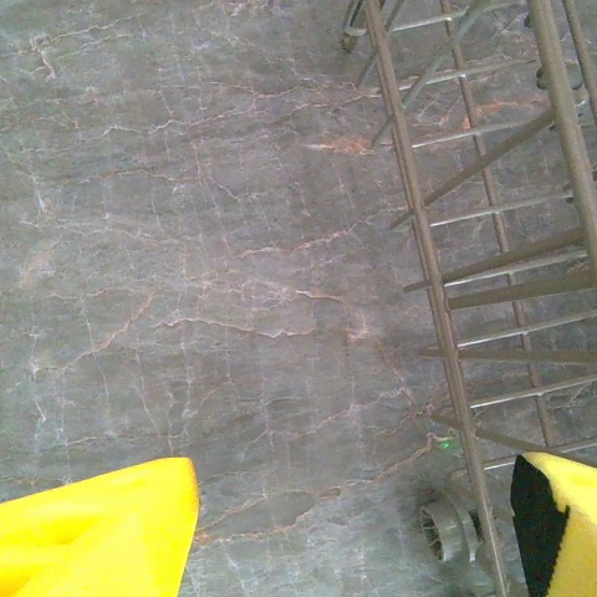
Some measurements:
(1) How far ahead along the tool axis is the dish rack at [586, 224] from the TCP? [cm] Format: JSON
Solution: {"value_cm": 3.6}
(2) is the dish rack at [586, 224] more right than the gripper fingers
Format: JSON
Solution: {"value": true}
